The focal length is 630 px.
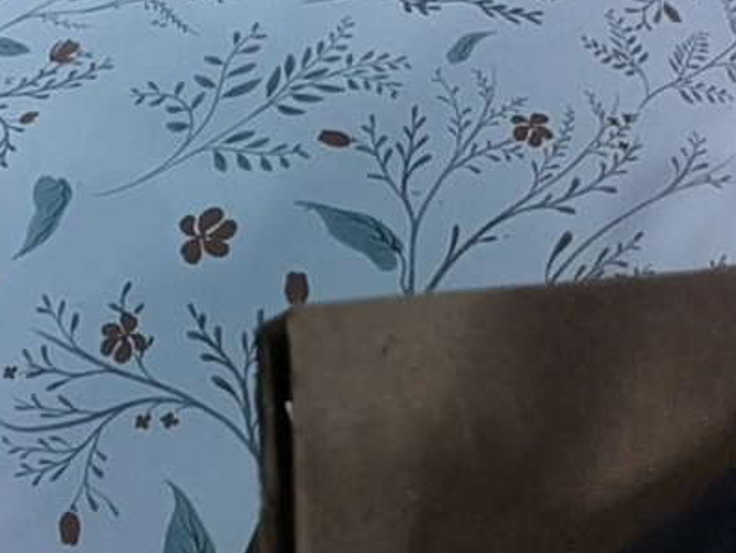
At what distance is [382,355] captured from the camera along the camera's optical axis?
0.179 ft

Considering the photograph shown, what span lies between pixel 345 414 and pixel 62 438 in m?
0.117

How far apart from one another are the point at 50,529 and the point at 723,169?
0.228m

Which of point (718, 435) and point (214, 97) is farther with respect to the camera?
point (214, 97)

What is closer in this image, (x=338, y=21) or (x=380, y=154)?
(x=380, y=154)

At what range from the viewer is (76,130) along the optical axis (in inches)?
7.01

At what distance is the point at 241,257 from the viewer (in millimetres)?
165

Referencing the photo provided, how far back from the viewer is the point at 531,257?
0.565 ft

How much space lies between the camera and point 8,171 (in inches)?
6.67

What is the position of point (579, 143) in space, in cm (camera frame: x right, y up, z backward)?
(6.8, 4.1, -19.1)

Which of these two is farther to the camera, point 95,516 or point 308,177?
point 308,177

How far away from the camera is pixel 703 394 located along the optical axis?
0.180 feet

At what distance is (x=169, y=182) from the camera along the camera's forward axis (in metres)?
0.173

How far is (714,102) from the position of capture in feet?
0.677

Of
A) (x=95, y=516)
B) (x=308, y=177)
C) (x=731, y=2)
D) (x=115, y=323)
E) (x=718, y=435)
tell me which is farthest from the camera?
(x=731, y=2)

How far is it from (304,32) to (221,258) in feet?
0.291

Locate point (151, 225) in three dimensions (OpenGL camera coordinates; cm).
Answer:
(-6.0, 1.4, -16.6)

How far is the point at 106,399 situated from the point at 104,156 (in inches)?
2.92

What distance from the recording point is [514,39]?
209 mm

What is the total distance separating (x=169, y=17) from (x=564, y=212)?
0.148 meters

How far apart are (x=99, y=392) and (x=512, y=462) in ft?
0.406

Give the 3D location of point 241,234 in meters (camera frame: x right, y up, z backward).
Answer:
(-0.034, 0.011, -0.168)

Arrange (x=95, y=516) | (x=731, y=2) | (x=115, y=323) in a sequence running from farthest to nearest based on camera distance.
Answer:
(x=731, y=2)
(x=115, y=323)
(x=95, y=516)
